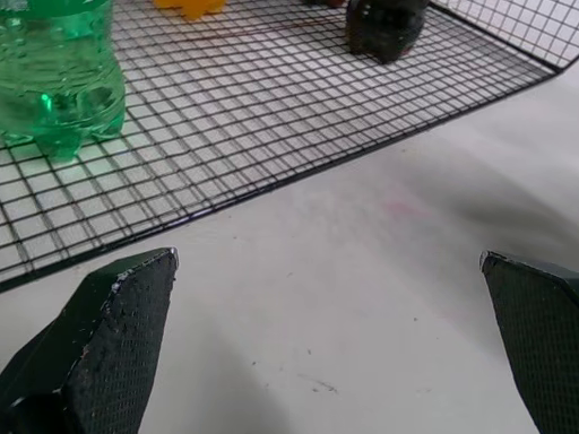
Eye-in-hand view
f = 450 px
Which is nearer to us in this shot, the surface at (195, 8) or the surface at (425, 366)?
=> The surface at (425, 366)
Work out how far the surface at (156, 6) is from the camera's viewpoint.
=> Roughly 32.7 cm
Give the depth of the surface at (303, 252) relative to the camera.
=> Roughly 19.0 cm
Estimate depth: the surface at (145, 345).
=> Roughly 8.2 cm
